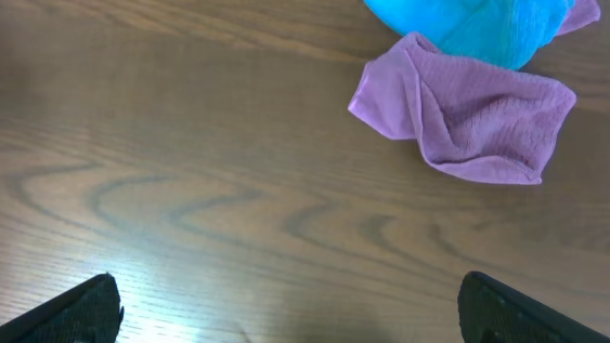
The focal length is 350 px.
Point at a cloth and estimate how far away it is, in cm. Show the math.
Location: (480, 113)
Opposite edges: (362, 79), (553, 145)
Size in pixels = √((553 - 362)² + (145 - 79)²) = 202 px
Physical size ≈ 24.0 cm
Distance = focal length × physical size / size in pixels = 350 × 24.0 / 202 = 41.6 cm
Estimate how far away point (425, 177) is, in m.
0.42
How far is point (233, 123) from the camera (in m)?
0.43
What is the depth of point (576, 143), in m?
0.44
